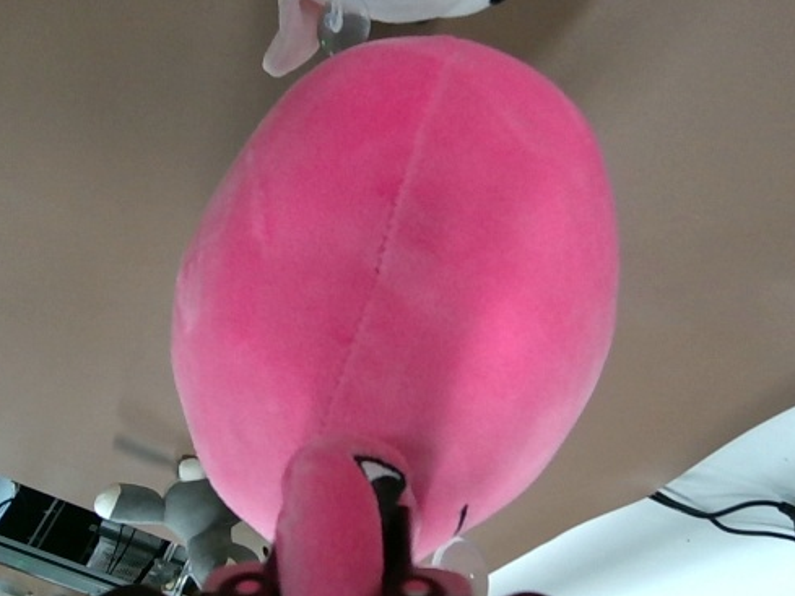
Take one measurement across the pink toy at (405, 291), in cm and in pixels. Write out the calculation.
True size: about 16.6 cm
Edges: (239, 513), (557, 90)
Size in the image = sqrt((557 - 239)^2 + (513 - 90)^2) = 529 px
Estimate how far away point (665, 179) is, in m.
0.44
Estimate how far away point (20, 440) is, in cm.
101.5
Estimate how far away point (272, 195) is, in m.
0.18
